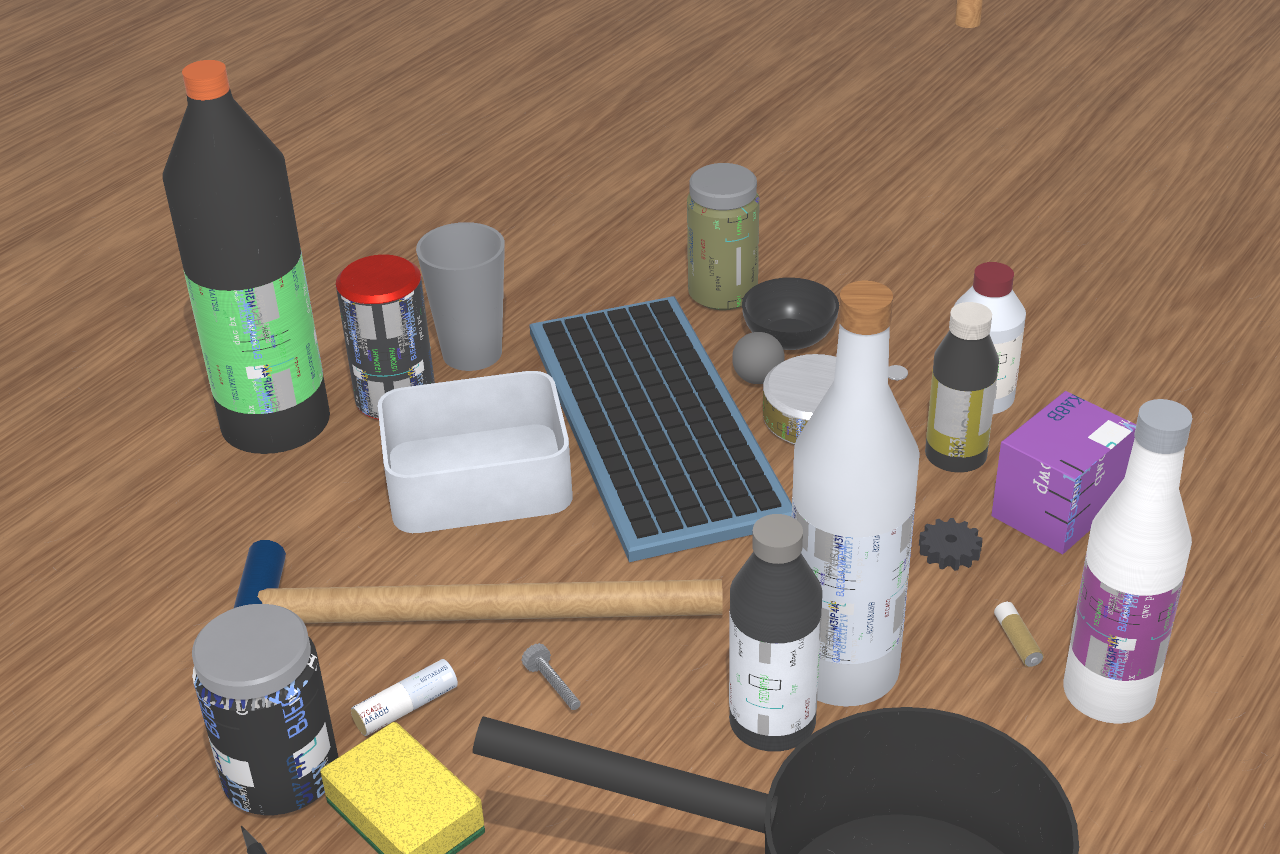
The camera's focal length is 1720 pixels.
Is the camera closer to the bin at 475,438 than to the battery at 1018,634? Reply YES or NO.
NO
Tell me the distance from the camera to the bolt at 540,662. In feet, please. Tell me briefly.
I'd estimate 3.8 feet.
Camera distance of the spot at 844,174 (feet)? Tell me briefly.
5.5 feet or so.
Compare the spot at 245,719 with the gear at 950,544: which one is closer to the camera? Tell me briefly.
The spot at 245,719 is in front.
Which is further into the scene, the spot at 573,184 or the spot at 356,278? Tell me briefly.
My answer is the spot at 573,184.
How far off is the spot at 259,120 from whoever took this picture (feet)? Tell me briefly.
The spot at 259,120 sits about 5.9 feet away.
